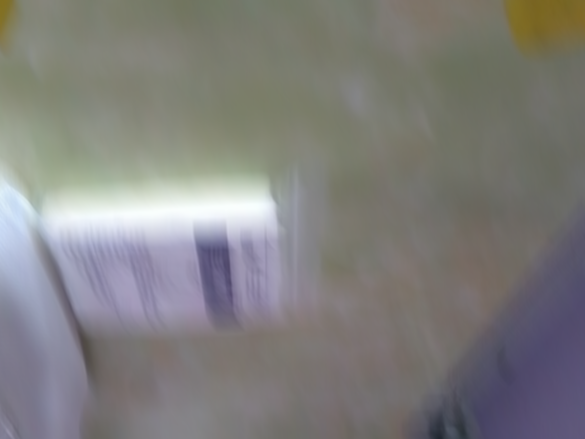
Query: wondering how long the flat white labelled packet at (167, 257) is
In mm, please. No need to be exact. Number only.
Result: 93
